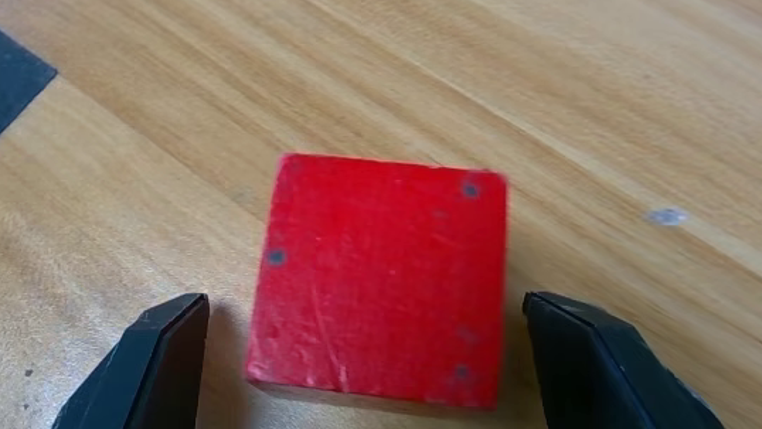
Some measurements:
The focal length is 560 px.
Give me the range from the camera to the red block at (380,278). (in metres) About 0.102 metres.
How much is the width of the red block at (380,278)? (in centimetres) About 4.5 centimetres.
